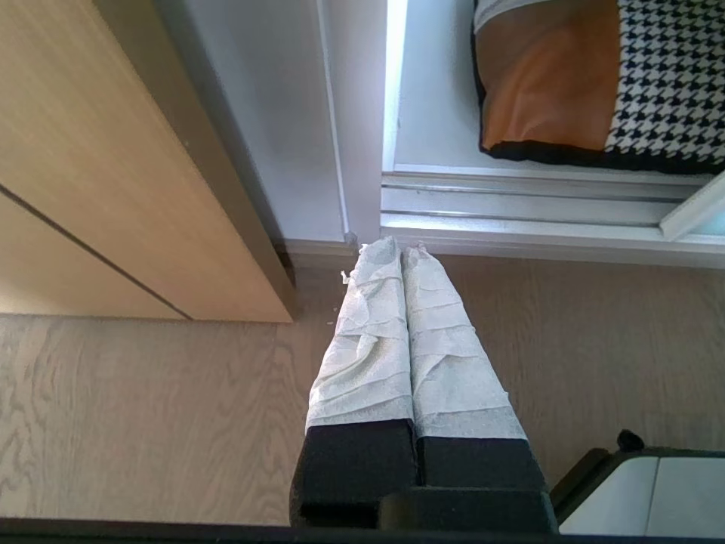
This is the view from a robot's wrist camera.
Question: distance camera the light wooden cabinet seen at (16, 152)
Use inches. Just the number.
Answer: 11.6

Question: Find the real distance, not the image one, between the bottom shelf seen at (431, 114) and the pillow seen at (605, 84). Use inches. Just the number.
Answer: 9.4

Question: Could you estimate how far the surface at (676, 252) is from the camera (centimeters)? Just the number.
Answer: 71.7

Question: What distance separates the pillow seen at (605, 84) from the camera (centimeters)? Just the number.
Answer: 62.6

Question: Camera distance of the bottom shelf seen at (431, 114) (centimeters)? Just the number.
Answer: 75.9

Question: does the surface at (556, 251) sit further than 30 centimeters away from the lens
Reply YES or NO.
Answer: YES

